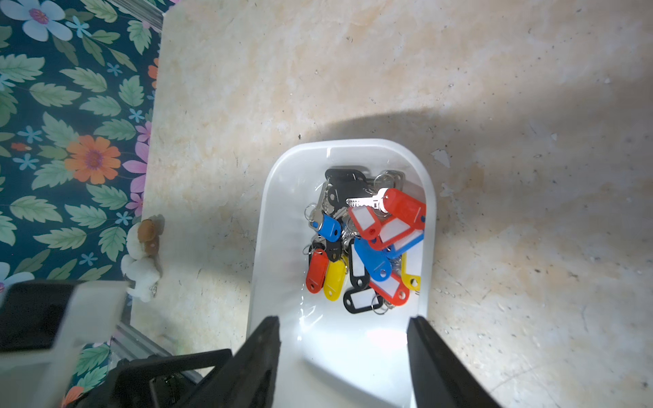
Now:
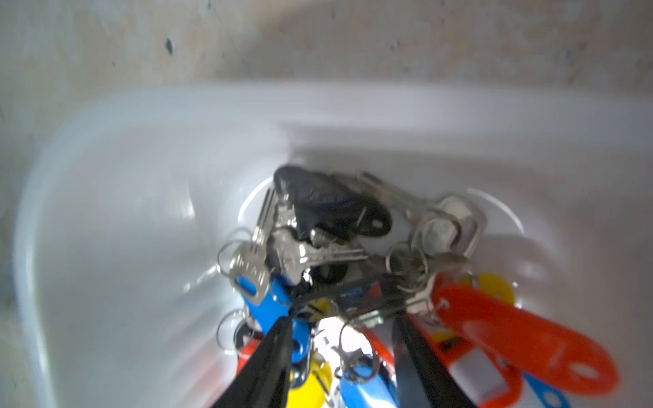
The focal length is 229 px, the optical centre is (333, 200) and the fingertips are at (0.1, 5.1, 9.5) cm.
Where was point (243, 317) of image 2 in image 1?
[313, 239]
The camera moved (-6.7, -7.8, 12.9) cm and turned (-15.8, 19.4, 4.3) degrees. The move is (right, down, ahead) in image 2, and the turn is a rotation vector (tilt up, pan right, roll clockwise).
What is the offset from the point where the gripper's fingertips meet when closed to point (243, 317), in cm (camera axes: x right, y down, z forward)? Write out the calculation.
Same point in image 1: (313, 239)
Lens distortion: small
Without the rotation = (313, 239) rotated by (15.8, -19.4, -4.3) degrees = (230, 180)
Disparity in y = 180 - 317 = -137 px
Pixels from centre = 180 - 200 = -20 px
Depth = (focal length * move down - pixels from centre * move ahead) / disparity = (229 * (-7.8) - (-20) * 12.9) / (-137) = (-1786.2 - (-258)) / (-137) = -1528.2 / (-137) = 11.2 cm
Right of the camera ≈ -4.4 cm
Down from the camera ≈ 5.4 cm
Offset = (right, down, depth) - fingertips = (-4.4, 5.4, 11.2) - (0.1, 5.1, 9.5) = (-4.5, 0.3, 1.7) cm
Between the fingers? maybe
